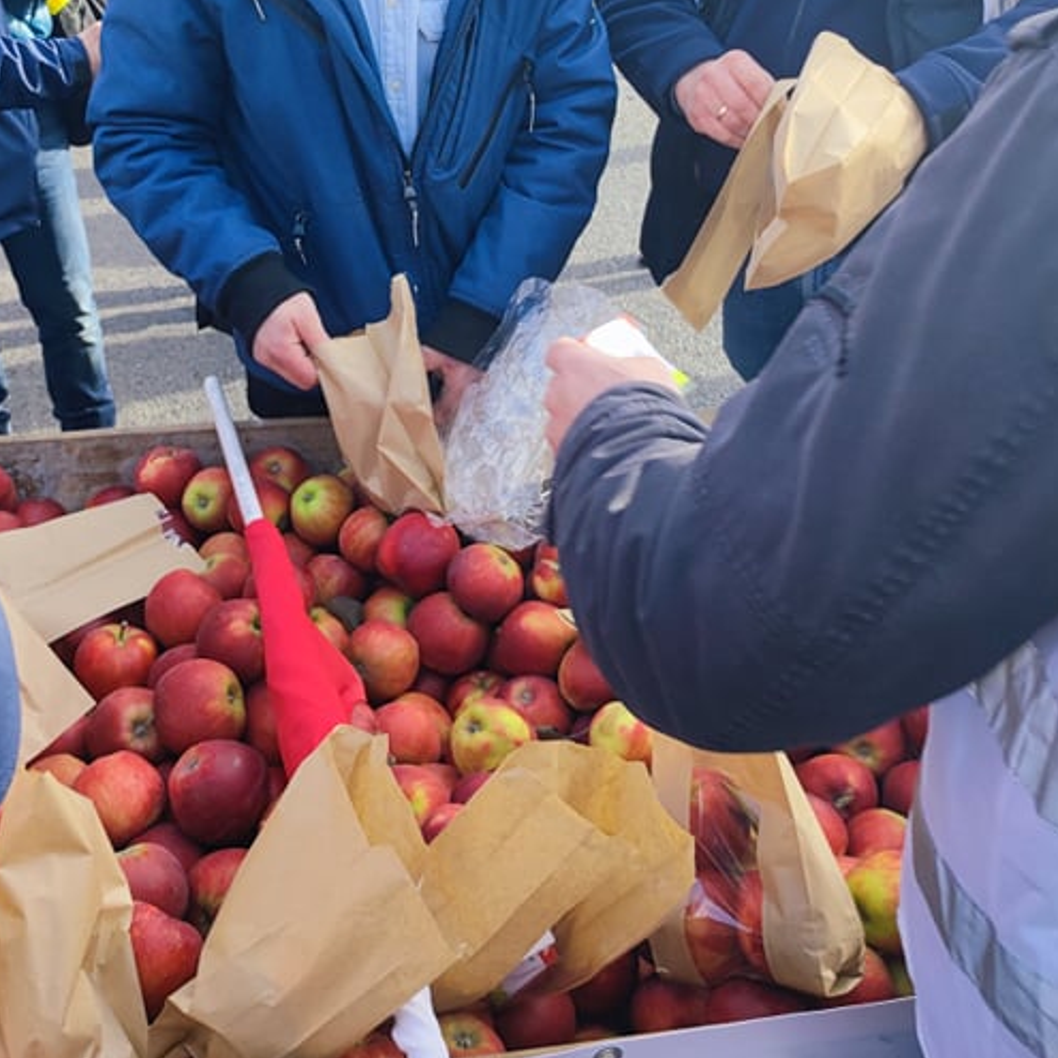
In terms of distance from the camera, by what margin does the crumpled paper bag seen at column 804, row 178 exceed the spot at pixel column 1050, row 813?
2ft.
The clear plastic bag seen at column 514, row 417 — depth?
5ft.
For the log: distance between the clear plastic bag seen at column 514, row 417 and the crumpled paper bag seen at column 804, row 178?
1ft.
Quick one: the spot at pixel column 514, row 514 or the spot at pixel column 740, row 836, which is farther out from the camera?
The spot at pixel column 514, row 514.
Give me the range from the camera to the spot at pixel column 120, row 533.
5ft.
